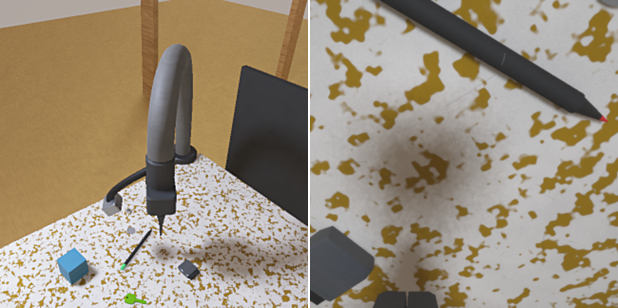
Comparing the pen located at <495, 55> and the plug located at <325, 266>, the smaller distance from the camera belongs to the pen.
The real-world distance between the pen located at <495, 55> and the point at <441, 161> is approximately 0.05 meters.
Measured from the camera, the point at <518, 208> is 0.18 meters away.
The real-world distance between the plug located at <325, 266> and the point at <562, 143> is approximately 0.11 meters.
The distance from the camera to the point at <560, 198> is 0.18 meters.
